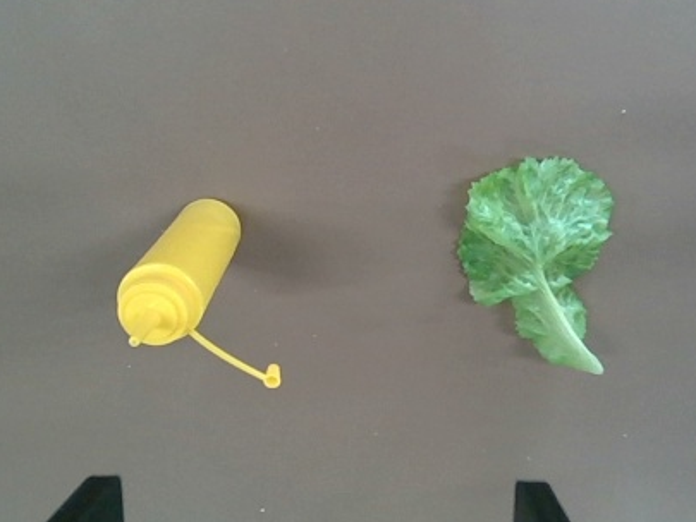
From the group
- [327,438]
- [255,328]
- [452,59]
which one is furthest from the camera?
[327,438]

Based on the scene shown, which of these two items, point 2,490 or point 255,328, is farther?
point 2,490

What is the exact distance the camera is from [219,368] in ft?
1.793

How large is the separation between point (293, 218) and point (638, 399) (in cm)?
32.8

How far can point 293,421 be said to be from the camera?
22.27 inches

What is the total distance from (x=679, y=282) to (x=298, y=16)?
1.158ft

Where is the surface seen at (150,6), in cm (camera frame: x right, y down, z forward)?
(-13.1, -17.0, 44.2)

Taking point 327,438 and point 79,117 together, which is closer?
point 79,117

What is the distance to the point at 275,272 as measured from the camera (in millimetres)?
514

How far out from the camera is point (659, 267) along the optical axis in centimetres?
51.0

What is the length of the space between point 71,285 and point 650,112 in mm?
451

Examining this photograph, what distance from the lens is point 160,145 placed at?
0.477 m

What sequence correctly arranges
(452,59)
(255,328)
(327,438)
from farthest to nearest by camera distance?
1. (327,438)
2. (255,328)
3. (452,59)

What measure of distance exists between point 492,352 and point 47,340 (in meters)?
0.358

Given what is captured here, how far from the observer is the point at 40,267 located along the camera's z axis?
51.4 cm

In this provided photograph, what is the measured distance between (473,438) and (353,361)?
0.129 meters

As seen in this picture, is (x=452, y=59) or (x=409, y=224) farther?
(x=409, y=224)

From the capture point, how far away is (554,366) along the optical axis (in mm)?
544

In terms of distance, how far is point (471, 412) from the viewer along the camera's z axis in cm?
56.2

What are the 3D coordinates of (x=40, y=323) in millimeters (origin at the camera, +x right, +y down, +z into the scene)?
(-243, 50, 532)

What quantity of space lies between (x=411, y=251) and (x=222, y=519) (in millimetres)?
307

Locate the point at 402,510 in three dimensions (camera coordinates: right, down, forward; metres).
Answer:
(0.050, 0.226, 0.601)

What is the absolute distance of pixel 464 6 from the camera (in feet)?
1.441
